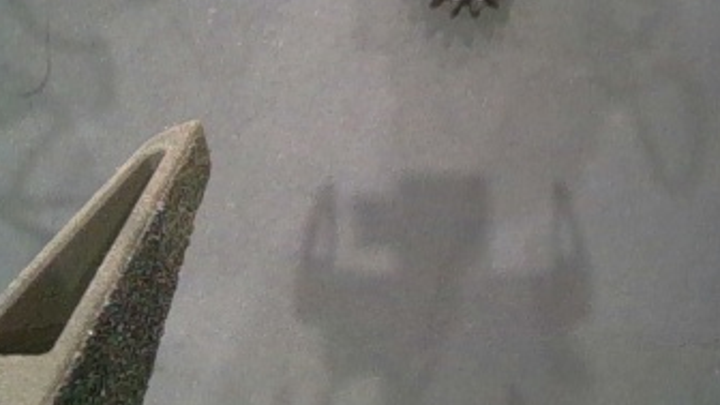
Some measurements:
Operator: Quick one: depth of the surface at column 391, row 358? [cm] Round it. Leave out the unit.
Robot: 32
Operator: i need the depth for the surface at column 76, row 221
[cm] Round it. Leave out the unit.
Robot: 10
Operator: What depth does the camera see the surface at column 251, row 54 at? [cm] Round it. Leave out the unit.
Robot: 31
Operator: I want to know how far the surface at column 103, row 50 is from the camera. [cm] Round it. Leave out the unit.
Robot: 32
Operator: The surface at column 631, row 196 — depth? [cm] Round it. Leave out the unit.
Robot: 30
